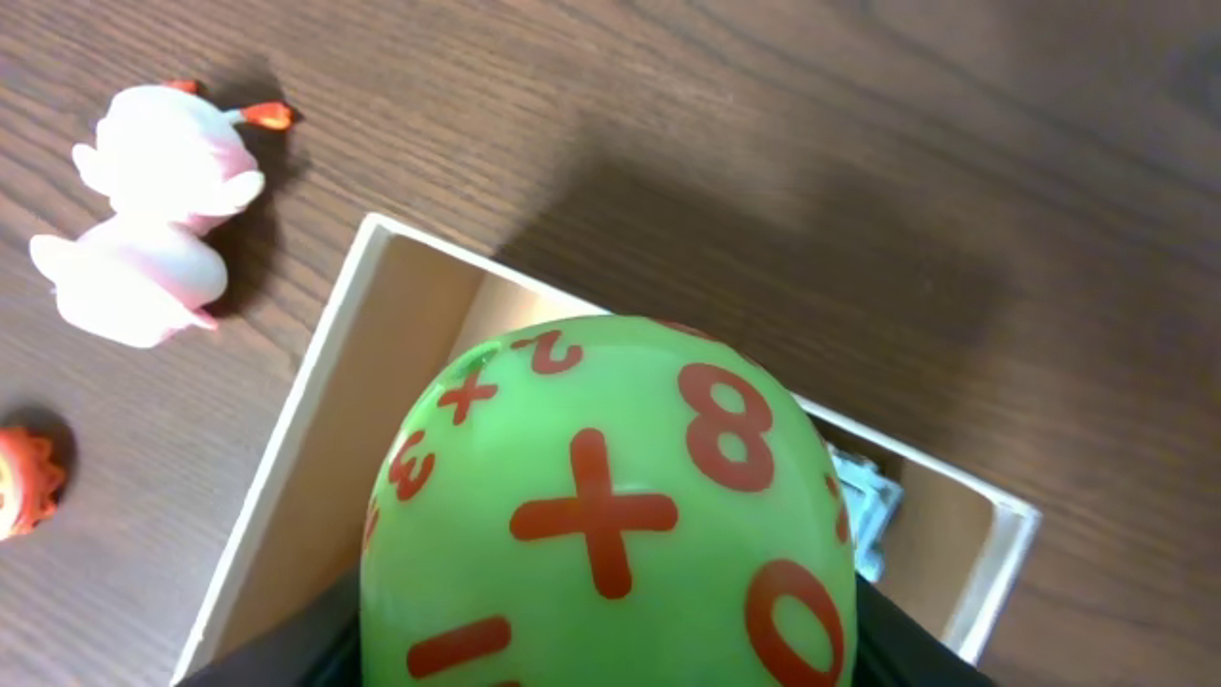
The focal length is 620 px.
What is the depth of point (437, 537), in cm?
6.3
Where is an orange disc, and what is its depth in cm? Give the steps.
Pixel: (31, 476)
Opposite edges: (32, 436), (32, 529)
Span in the image = 529 - 436 = 93 px
True span ≈ 4.3 cm
Depth = focal length × true span / span in the image = 620 × 4.3 / 93 = 28.7 cm
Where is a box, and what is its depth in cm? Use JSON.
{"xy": [960, 533], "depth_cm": 16.9}
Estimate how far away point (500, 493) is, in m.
0.063
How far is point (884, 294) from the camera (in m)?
0.250
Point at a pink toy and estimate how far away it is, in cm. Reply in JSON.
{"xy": [138, 273], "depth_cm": 23.6}
